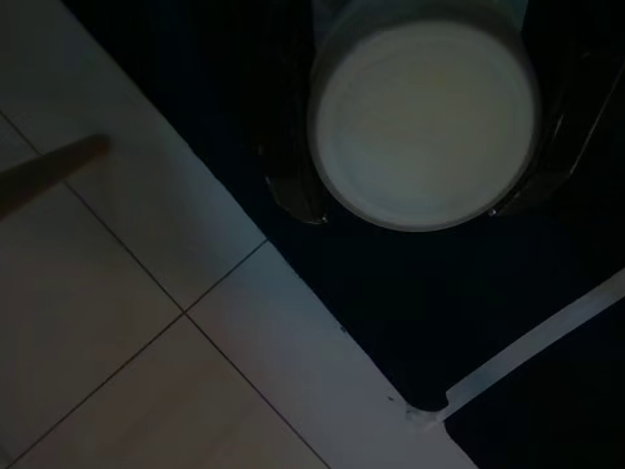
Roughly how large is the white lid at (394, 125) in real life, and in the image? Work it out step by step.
Actual span ≈ 3.0 cm
Opposite edges: (315, 125), (535, 125)
Span in pixels = 535 - 315 = 220 px
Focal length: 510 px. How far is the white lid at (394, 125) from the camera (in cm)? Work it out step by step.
Distance from the camera = focal length × actual span / span in pixels = 510 × 3.0 / 220 = 7.0 cm
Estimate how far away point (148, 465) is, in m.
0.917
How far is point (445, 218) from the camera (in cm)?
8.0
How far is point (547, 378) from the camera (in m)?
0.775
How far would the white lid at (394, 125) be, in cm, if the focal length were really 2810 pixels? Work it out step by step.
Distance from the camera = focal length × actual span / span in pixels = 2810 × 3.0 / 220 = 38.3 cm
